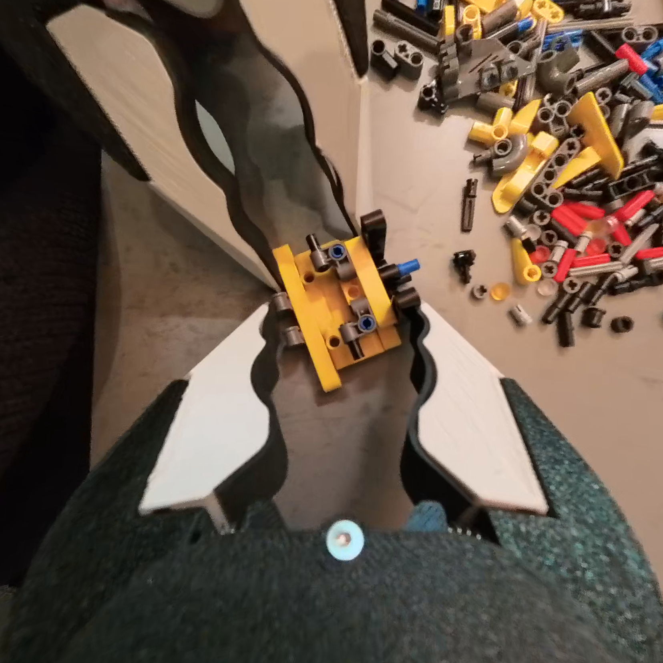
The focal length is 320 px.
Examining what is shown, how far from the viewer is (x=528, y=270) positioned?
143 millimetres

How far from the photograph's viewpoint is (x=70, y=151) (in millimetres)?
167

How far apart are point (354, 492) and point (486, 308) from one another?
108mm

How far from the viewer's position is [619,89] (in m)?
0.142

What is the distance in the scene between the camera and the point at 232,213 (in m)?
0.128

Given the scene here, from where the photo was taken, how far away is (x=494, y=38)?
0.146 meters

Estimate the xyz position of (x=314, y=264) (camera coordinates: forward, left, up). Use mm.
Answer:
(139, 7, 29)

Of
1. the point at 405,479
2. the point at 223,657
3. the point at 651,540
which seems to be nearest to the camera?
the point at 223,657

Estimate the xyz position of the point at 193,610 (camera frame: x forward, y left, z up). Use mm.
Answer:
(45, 19, -38)

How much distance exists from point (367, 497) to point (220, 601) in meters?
0.117

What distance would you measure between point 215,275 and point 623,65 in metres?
0.212

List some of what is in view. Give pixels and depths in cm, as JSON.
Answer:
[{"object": "assembly", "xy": [334, 304], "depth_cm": 14.8}]

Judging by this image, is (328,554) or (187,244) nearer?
(328,554)

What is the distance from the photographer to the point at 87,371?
0.568 ft

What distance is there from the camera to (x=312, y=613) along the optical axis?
4.4 centimetres

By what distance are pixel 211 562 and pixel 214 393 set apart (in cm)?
4.4

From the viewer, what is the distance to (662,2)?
14.6 centimetres

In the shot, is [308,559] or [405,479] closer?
[308,559]
